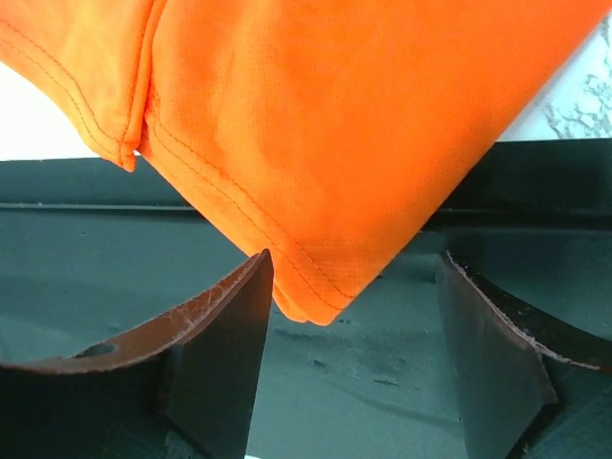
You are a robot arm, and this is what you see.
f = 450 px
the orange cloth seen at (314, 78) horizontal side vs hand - Left.
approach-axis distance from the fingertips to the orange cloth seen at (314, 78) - 4 cm.
